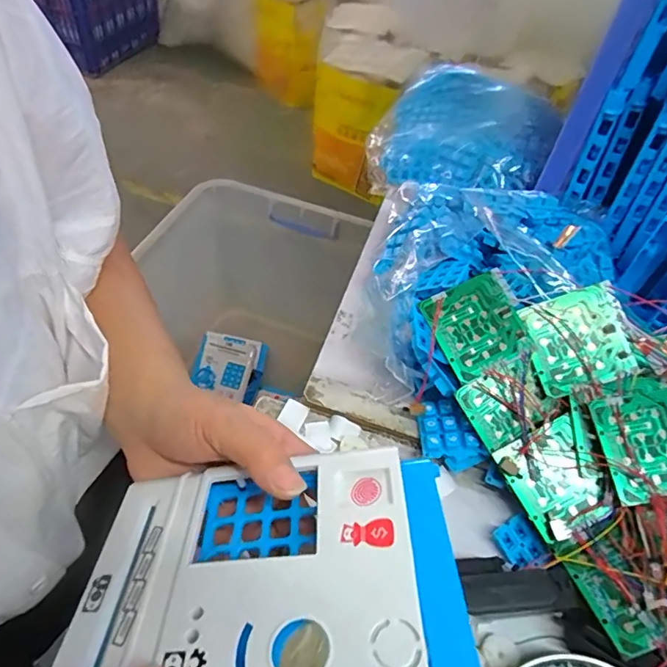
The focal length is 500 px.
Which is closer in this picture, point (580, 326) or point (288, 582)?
point (288, 582)

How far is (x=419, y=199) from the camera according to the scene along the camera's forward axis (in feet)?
1.619

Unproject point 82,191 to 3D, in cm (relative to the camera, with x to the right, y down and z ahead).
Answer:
(-15.2, -8.6, 29.9)

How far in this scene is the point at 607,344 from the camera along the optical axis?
1.241 feet

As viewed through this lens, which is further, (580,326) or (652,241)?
(652,241)

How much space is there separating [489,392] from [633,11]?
0.399 metres

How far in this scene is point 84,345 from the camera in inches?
12.01

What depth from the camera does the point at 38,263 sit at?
0.283 m

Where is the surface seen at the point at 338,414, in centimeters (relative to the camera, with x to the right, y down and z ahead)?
(0.4, 6.7, 40.9)

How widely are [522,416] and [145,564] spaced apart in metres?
0.281

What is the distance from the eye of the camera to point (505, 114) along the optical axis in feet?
2.069

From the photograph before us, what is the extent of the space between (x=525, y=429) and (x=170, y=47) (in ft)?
8.914

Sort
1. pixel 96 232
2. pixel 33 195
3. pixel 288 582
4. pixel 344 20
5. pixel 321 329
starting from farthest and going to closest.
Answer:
1. pixel 344 20
2. pixel 321 329
3. pixel 96 232
4. pixel 33 195
5. pixel 288 582

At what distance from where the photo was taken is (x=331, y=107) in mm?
1669

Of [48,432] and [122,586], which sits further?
[48,432]

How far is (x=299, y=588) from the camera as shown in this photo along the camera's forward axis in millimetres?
197

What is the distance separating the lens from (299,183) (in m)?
2.211

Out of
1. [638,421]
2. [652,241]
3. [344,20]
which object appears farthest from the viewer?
[344,20]

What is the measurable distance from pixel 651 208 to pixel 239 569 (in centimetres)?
51.2

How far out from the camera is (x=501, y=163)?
0.565m

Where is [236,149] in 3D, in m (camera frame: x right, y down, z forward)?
(-0.431, -0.819, 2.204)

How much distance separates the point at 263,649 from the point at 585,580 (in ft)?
0.796

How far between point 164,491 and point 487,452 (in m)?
0.241
